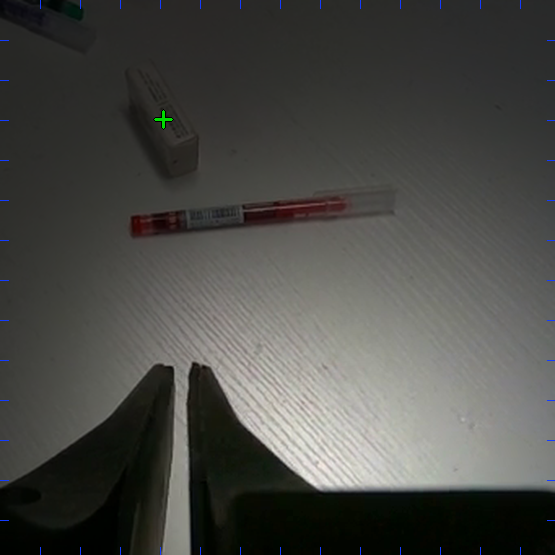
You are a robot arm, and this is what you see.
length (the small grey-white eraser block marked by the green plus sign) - 61 mm
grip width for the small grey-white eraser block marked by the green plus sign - 21 mm
